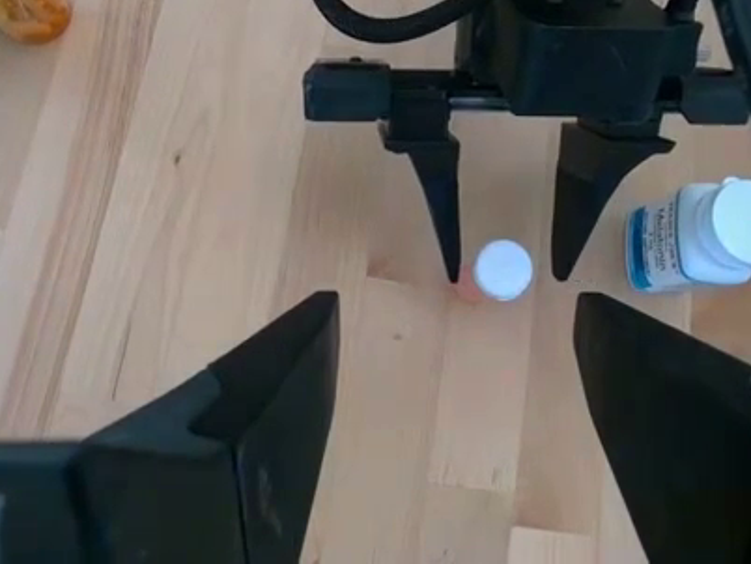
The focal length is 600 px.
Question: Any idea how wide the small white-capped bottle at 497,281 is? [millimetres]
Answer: 31 mm

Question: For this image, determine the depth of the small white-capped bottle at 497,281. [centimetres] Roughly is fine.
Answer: 27 cm

